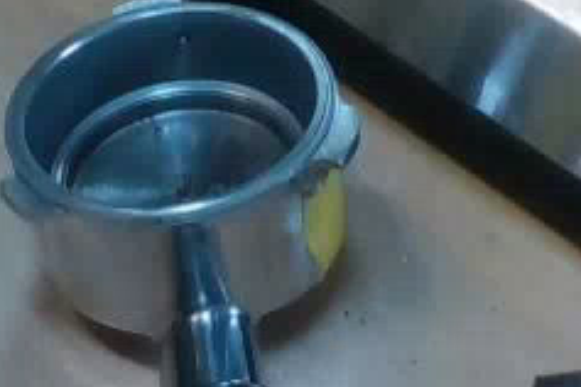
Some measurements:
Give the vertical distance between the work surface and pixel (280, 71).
1.2 in.
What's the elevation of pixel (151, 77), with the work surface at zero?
1.0 in.
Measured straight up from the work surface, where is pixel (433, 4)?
1.6 in.
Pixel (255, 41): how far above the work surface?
1.4 in.
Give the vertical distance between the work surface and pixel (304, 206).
1.5 in.
